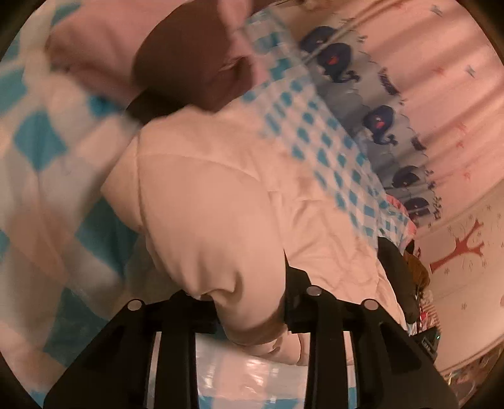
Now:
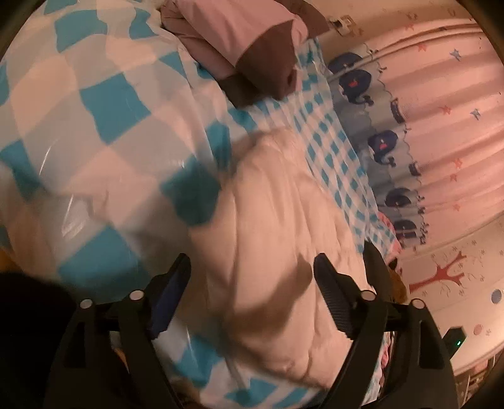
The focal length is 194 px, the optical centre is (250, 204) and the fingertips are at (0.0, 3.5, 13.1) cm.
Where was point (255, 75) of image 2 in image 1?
[163, 84]
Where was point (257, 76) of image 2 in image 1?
[165, 84]
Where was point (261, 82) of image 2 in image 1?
[174, 91]
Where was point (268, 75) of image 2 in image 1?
[178, 79]
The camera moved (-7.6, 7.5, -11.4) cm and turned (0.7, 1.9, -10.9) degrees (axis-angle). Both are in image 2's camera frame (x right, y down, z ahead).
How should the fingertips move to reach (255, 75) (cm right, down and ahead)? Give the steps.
Same point in image 1: (163, 84)
Lens distortion: too large to triangulate
Estimated depth ≈ 25.2 cm
Right of the camera ≈ 0.8 cm
Down from the camera ≈ -19.9 cm
Offset = (right, down, depth) − fingertips = (0.8, -19.9, 25.2) − (0.0, 3.5, 13.1) = (0.8, -23.4, 12.1) cm
Between the fingers? no
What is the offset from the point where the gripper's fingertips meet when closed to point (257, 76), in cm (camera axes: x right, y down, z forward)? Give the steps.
Same point in image 1: (165, 84)
Lens distortion: too large to triangulate
Estimated depth ≈ 25.3 cm
Right of the camera ≈ 1.1 cm
Down from the camera ≈ -19.8 cm
Offset = (right, down, depth) − fingertips = (1.1, -19.8, 25.3) − (0.0, 3.5, 13.1) = (1.1, -23.3, 12.2) cm
Between the fingers? no
